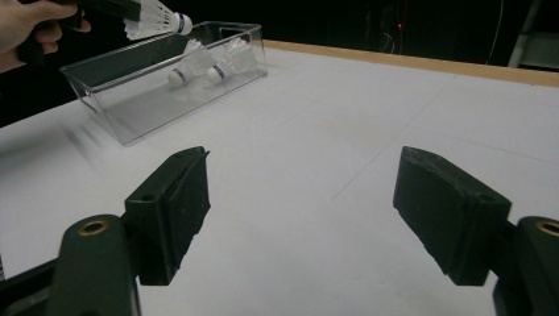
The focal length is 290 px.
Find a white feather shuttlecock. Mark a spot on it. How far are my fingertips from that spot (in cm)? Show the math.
Where the fingertips would meet: at (299, 167), depth: about 11.0 cm
White feather shuttlecock: at (198, 61), depth: about 37.9 cm
Ahead = object depth - fingertip depth = 37.9 - 11.0 = 26.9 cm
Right of the fingertips: about -11.3 cm
Down from the fingertips: about -13.4 cm
Total distance = sqrt(ahead^2 + right^2 + down^2) = sqrt(26.9^2 + (-11.3)^2 + (-13.4)^2) = 32.1 cm
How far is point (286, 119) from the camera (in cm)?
34.7
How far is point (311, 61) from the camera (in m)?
0.495
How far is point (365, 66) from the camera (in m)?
0.442
